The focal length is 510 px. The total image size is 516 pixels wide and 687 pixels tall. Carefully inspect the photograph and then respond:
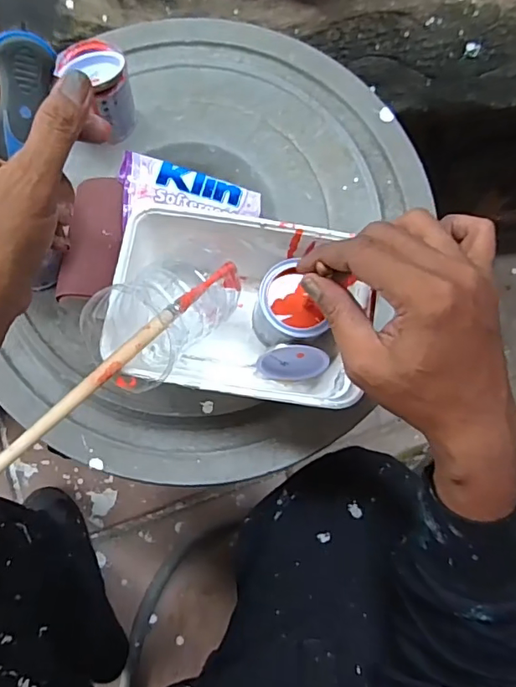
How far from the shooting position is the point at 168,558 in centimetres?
73.3

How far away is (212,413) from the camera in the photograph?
39.9 cm

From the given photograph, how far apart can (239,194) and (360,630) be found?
357 millimetres

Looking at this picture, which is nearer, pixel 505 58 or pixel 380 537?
pixel 380 537

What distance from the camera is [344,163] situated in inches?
18.03

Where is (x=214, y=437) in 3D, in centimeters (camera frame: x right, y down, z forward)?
(-3.7, 7.6, 40.8)

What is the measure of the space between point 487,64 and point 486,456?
515 mm

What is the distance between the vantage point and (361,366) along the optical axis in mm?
296

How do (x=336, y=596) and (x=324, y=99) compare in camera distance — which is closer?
(x=336, y=596)

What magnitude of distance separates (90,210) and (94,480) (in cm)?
49.8

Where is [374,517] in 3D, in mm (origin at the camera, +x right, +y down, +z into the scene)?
(92, 143, 434)

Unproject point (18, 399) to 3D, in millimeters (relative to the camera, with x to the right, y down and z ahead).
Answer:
(-192, 45, 384)

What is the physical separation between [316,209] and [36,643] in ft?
1.343

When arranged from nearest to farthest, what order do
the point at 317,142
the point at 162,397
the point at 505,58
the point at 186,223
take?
the point at 186,223
the point at 162,397
the point at 317,142
the point at 505,58

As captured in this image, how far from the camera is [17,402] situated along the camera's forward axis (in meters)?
0.382

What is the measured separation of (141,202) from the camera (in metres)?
0.375

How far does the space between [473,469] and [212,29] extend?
43.8 centimetres

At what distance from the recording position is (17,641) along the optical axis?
13.49 inches

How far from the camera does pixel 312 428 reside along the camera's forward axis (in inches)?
16.54

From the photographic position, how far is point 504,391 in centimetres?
29.9

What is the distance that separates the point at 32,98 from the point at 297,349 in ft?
0.800

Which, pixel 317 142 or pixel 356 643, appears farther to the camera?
pixel 317 142

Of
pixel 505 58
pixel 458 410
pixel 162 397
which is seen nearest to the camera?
pixel 458 410
